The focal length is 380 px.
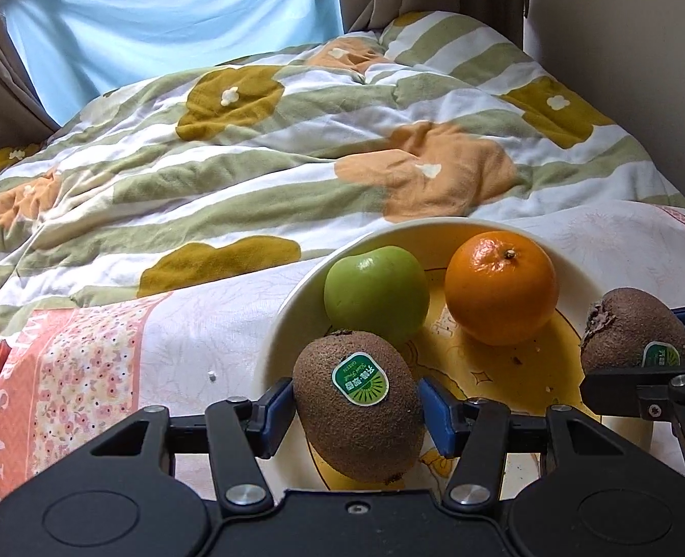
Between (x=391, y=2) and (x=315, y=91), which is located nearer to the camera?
(x=315, y=91)

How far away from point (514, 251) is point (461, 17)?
0.94m

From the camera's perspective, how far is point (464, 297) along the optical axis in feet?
0.59

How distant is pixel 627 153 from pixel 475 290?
0.58 meters

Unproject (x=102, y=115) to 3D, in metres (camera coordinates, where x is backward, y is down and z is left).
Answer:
(-0.886, -0.492, 0.713)

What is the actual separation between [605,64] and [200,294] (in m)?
1.11

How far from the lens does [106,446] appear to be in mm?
74

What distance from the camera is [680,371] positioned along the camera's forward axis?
0.288ft

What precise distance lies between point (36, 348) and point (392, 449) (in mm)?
310

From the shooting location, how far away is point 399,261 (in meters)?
0.18

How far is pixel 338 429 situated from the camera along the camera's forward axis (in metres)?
0.12

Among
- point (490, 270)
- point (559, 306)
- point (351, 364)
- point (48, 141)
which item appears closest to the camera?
point (351, 364)

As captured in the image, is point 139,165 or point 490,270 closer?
point 490,270

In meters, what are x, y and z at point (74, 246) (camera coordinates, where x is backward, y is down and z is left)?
(-0.607, -0.069, 0.524)

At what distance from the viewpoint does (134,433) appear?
3.30 inches

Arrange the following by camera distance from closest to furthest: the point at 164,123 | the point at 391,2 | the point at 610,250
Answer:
the point at 610,250, the point at 164,123, the point at 391,2

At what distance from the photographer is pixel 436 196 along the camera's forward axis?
20.88 inches

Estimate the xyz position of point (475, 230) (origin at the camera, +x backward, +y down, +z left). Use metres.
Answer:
(-0.218, -0.029, -0.080)

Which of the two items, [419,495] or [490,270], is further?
[490,270]

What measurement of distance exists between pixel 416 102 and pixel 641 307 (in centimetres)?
64.7

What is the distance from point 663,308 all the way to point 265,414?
0.513 ft

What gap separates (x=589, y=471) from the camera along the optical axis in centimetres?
5.7

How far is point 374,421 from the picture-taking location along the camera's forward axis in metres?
0.12
